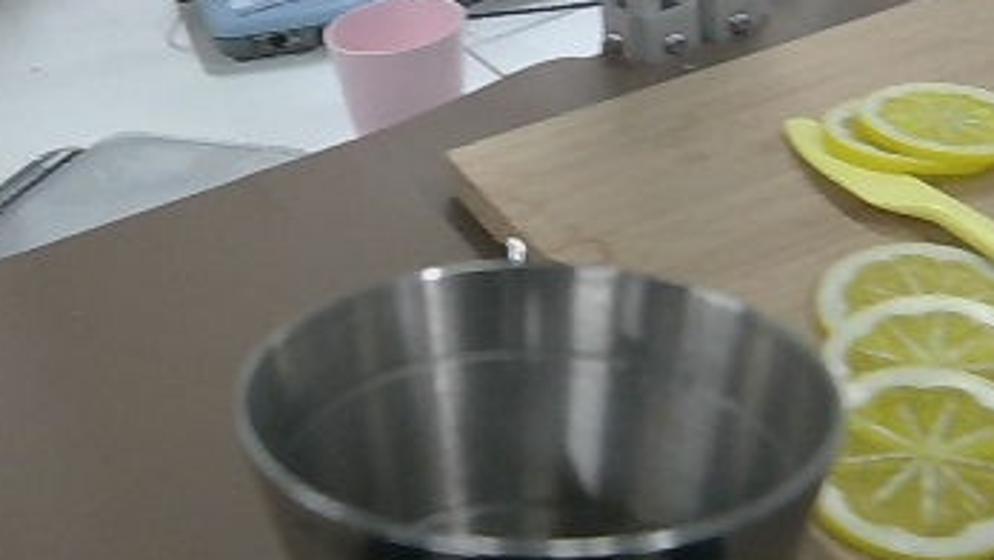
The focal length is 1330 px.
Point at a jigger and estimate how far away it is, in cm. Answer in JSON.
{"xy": [538, 475], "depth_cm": 22.9}
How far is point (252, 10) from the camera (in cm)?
93.2
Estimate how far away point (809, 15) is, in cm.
57.8
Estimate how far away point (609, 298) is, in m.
0.234
